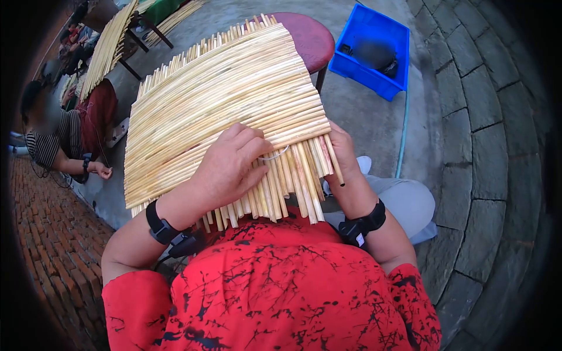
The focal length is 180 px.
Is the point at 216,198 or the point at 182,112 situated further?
the point at 182,112

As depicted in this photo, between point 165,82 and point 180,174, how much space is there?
0.29 m

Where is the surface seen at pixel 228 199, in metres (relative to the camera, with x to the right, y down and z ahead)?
(-0.068, 0.033, 0.220)

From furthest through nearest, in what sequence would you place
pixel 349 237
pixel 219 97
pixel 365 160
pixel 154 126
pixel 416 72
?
pixel 416 72 > pixel 365 160 > pixel 154 126 > pixel 219 97 > pixel 349 237

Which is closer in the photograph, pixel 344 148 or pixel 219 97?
pixel 344 148

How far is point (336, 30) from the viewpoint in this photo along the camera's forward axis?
97.0cm

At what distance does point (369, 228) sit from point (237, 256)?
0.21m

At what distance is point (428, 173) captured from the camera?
2.470ft

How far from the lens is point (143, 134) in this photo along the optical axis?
34.9cm

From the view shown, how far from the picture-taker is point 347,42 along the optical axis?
0.82 metres

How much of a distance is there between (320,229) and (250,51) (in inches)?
15.54

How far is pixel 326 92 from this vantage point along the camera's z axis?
842mm

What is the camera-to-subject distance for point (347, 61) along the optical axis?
0.70 meters

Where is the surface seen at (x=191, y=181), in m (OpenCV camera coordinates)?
(-0.117, 0.011, 0.210)

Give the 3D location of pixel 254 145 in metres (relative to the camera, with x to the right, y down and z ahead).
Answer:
(-0.034, -0.033, 0.214)

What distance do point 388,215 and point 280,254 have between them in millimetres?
206

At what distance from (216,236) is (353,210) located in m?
0.24

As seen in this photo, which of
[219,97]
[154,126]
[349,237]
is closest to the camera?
[349,237]

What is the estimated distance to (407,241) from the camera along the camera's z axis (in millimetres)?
263

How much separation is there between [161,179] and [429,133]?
4.134 feet

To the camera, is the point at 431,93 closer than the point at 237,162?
No

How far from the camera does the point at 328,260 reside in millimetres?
208

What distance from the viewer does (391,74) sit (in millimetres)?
769
